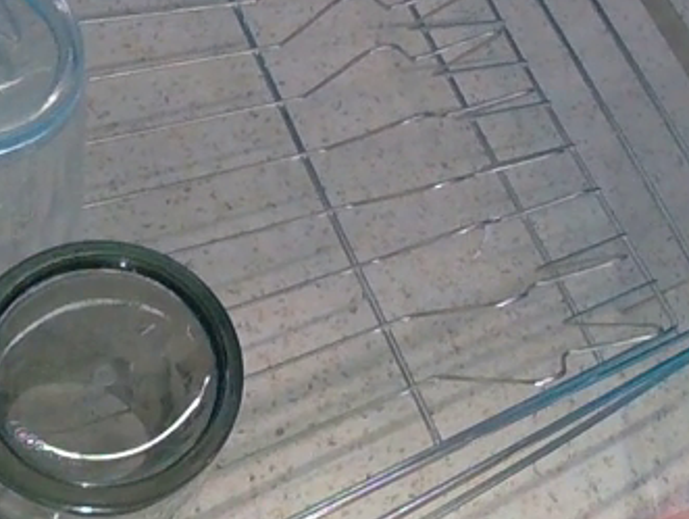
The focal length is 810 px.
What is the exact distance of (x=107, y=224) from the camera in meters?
0.363

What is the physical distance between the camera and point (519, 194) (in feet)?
1.535

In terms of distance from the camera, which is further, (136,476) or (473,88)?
(473,88)

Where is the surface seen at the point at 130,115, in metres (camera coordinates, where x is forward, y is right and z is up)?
(0.388, -0.103, 0.069)

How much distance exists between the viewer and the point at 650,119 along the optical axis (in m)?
0.544

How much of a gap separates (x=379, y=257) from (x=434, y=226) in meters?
0.041

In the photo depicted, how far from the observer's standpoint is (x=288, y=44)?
444 millimetres

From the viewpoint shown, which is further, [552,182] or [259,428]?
[552,182]

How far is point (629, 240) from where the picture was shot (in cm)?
48.8

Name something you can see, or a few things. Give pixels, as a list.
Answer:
- racked grey cup (96,390)

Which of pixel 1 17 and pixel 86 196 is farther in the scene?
pixel 86 196

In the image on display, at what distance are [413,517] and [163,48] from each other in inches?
10.13

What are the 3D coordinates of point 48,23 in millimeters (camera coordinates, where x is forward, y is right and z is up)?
(202, -74, 59)

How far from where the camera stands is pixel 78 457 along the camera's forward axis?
16.6 centimetres

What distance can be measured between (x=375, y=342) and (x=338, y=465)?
62 millimetres

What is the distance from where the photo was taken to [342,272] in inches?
15.69

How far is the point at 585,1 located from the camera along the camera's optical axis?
571mm

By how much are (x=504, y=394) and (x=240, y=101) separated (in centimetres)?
20.1
